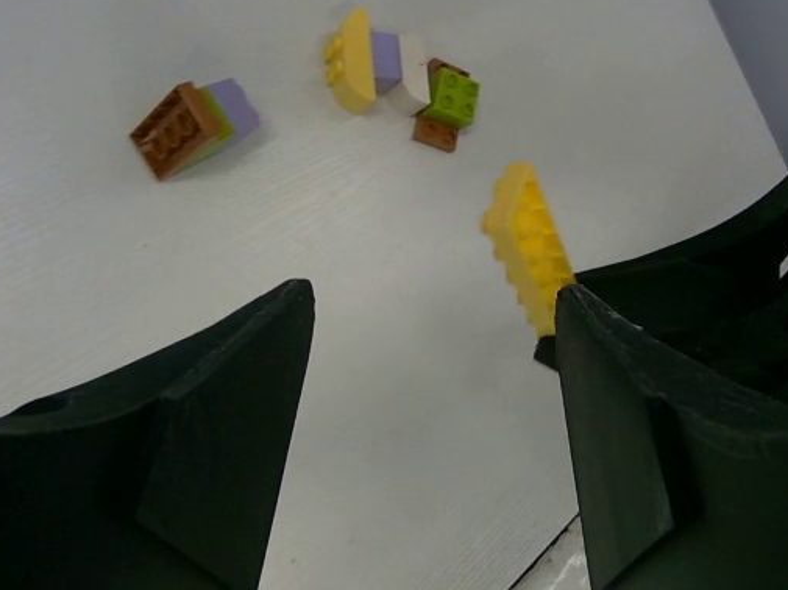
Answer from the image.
The yellow lego at [518, 223]: still ahead of the fingertips after they advance 150 mm in the direction they face?
Options: Yes | No
No
Question for the scene: gripper goes 200 mm ahead in its facing direction — is the lilac brick at [387, 63] still beyond it?
Options: No | Yes
Yes
I need to line up with the lilac brick at [387, 63]. How far sideways?
Options: left: 38 mm | right: 38 mm
left: 38 mm
Is the target, the yellow lego at [518, 223], left or right of where the fingers are?
Options: left | right
right
